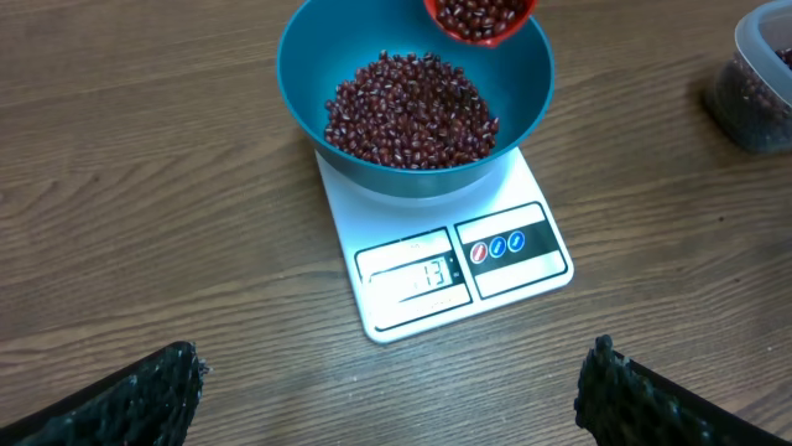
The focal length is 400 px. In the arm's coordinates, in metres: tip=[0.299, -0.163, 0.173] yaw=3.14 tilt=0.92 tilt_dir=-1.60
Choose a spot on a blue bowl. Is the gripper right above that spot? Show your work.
Blue bowl: pixel (309, 62)
Spot straight below the gripper: (383, 401)
Offset right in the picture ≈ -0.055 m
Offset up in the picture ≈ 0.206 m
Picture right, in the arm's axes = (cos(yaw), sin(yaw)) = (cos(3.14), sin(3.14)) = (-1.000, 0.002)
Picture up, in the arm's axes = (-sin(yaw), cos(yaw)) = (-0.002, -1.000)
Move = offset right × picture right + offset up × picture up = -0.055 × (-1.000, 0.002) + 0.206 × (-0.002, -1.000) = (0.055, -0.206) m
Goal = tip + move = (0.299, -0.163) + (0.055, -0.206) = (0.354, -0.369) m
Length of the move = √(0.055² + (-0.206)²) = 0.213 m
Lined up (within 0.02 m)? 0.213 ≥ 0.02, so no
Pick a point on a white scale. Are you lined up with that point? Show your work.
White scale: pixel (496, 268)
Spot straight below the gripper: (383, 401)
Offset right in the picture ≈ 0.076 m
Offset up in the picture ≈ 0.084 m
Picture right, in the arm's axes = (cos(yaw), sin(yaw)) = (cos(3.14), sin(3.14)) = (-1.000, 0.002)
Picture up, in the arm's axes = (-sin(yaw), cos(yaw)) = (-0.002, -1.000)
Move = offset right × picture right + offset up × picture up = 0.076 × (-1.000, 0.002) + 0.084 × (-0.002, -1.000) = (-0.076, -0.084) m
Goal = tip + move = (0.299, -0.163) + (-0.076, -0.084) = (0.223, -0.247) m
Length of the move = √((-0.076)² + (-0.084)²) = 0.113 m
Lined up (within 0.02 m)? 0.113 ≥ 0.02, so no
